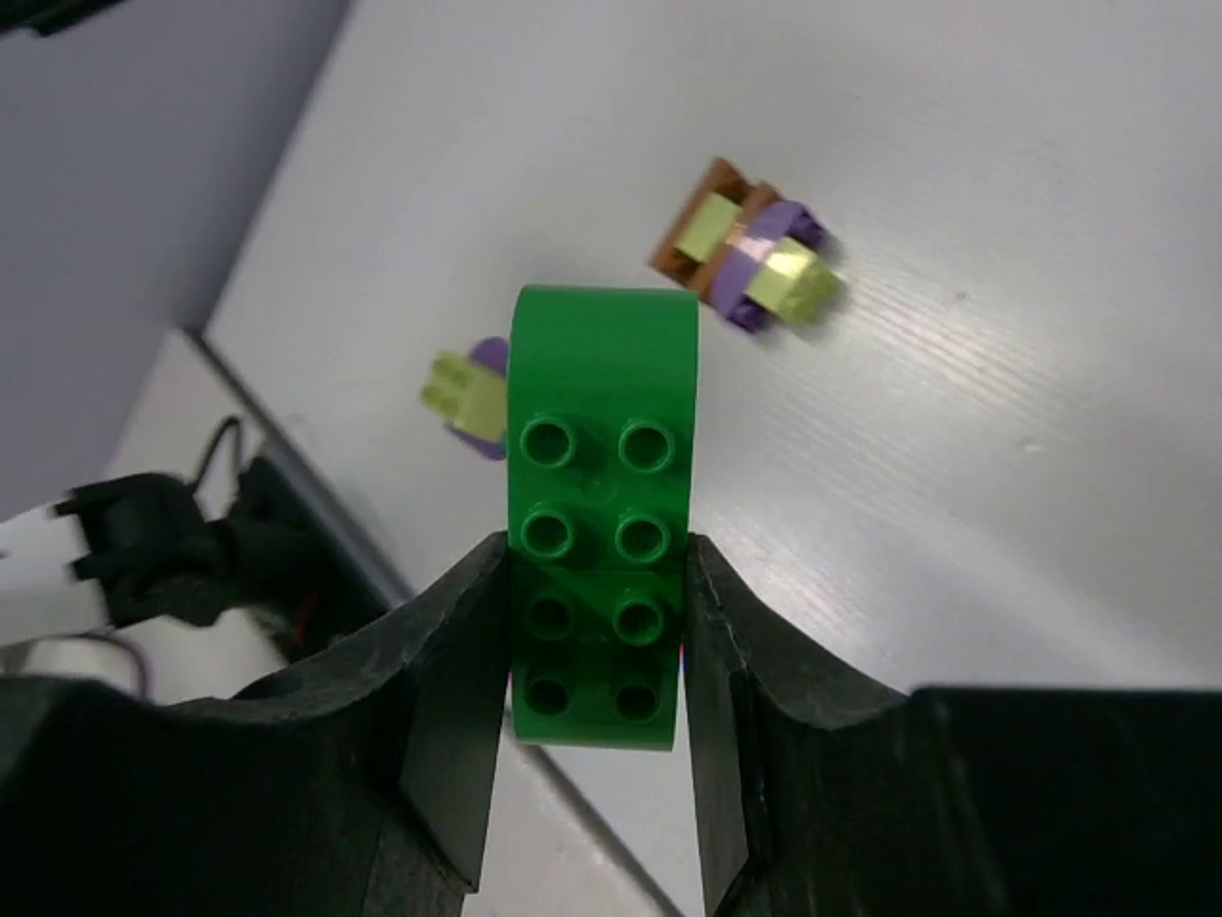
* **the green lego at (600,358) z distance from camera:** 12.4 centimeters
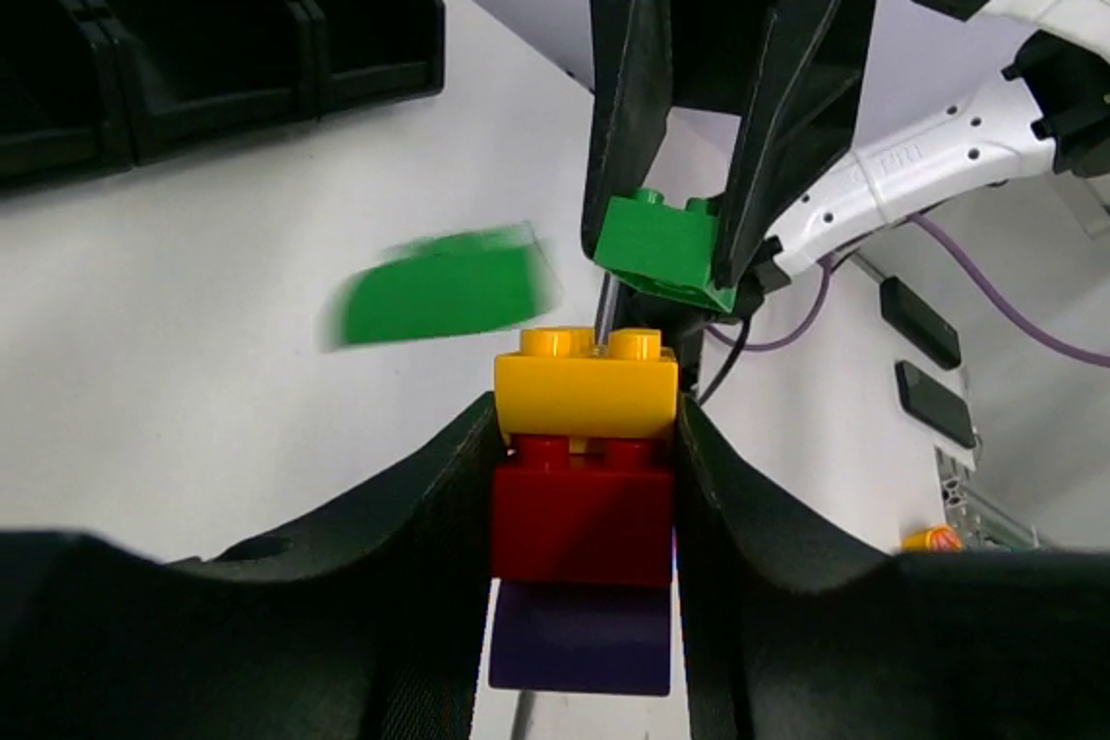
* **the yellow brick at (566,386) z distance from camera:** 13.1 centimeters
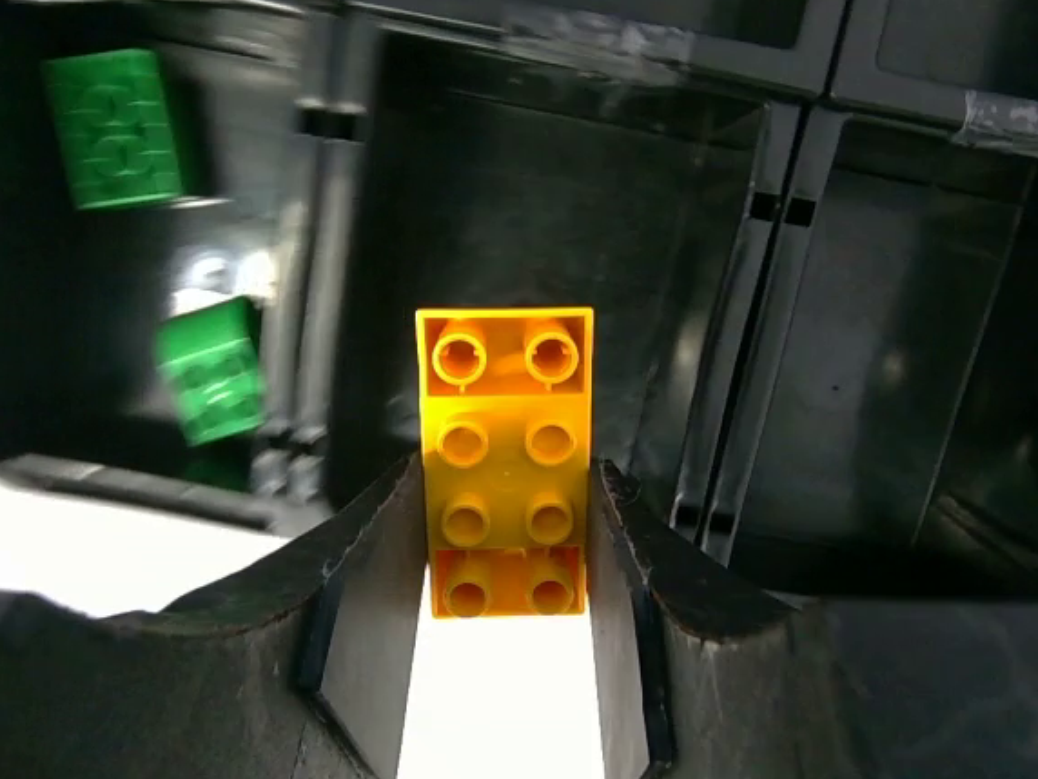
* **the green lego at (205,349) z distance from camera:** 25.4 centimeters
